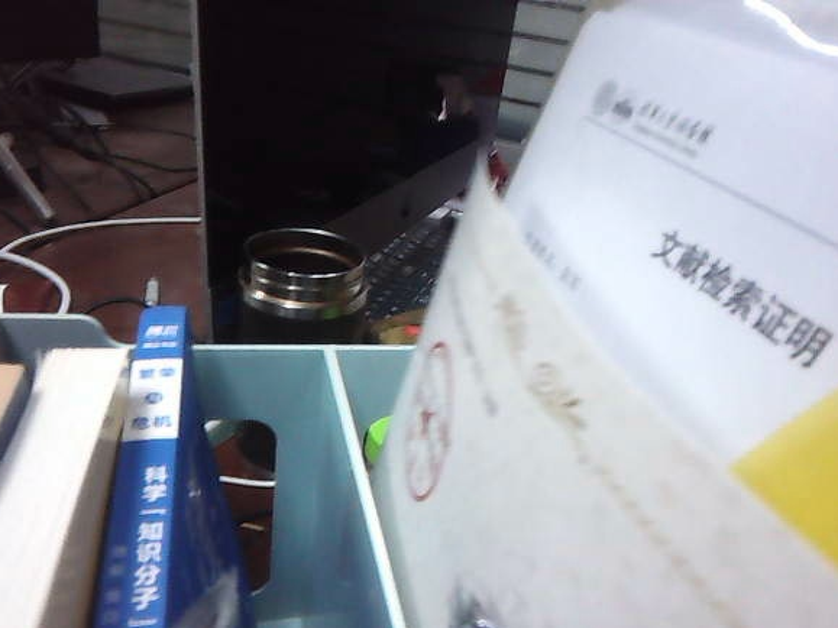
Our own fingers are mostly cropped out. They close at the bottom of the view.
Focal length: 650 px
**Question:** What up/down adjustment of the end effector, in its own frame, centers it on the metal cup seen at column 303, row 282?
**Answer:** down by 2.9 in

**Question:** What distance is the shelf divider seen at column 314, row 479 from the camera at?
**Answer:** approximately 11.5 in

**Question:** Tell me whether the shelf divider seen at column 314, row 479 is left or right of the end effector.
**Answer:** left

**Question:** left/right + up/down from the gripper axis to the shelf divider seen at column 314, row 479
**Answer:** left by 1.3 in and down by 4.5 in

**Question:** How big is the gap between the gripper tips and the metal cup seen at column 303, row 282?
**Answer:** approximately 12.0 in

